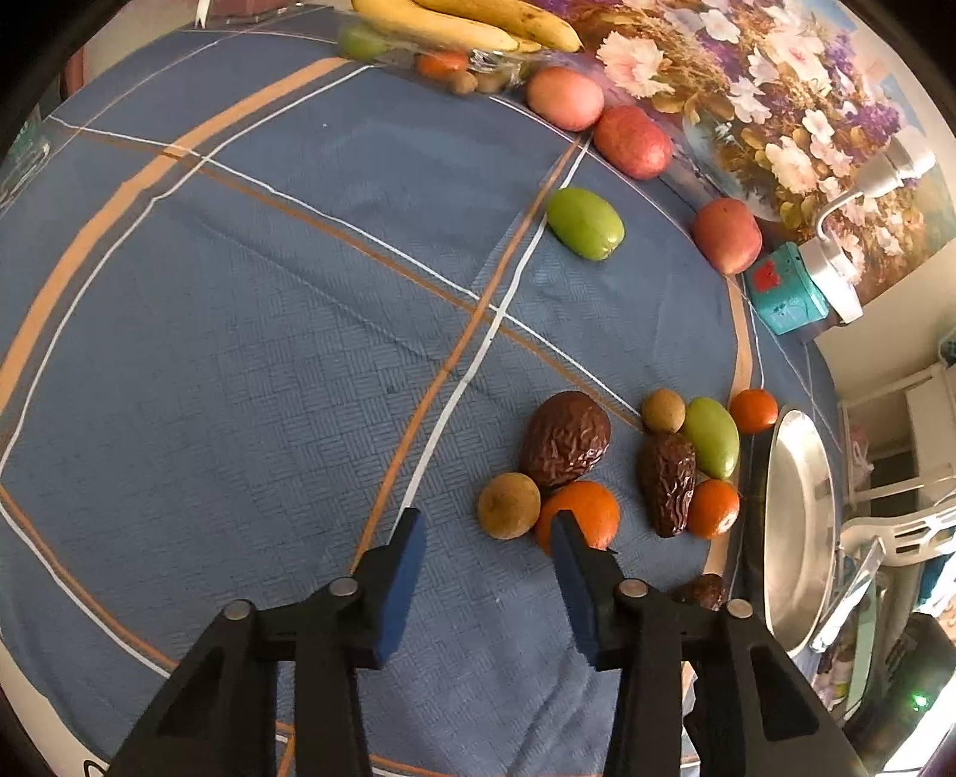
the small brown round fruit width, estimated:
2.4 centimeters
